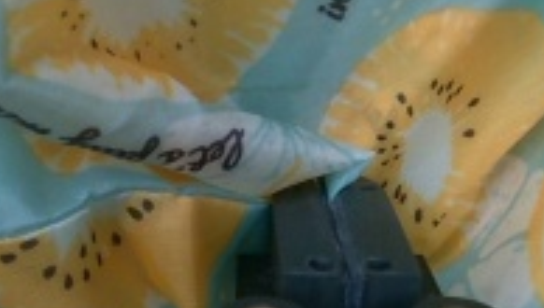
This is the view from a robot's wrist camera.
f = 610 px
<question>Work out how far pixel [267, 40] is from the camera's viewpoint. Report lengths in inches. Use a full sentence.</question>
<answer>The camera sees pixel [267, 40] at a depth of 3.9 in.</answer>
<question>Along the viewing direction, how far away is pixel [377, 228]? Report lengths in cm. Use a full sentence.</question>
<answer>The z-distance from the camera to pixel [377, 228] is 8.4 cm.</answer>
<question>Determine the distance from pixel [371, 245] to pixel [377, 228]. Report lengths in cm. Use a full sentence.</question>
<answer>A straight line from pixel [371, 245] to pixel [377, 228] would be 0.4 cm long.</answer>
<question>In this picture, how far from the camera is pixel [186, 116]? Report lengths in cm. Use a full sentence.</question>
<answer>Pixel [186, 116] appears at a camera distance of 9.0 cm.</answer>
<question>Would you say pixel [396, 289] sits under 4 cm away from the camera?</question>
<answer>no</answer>
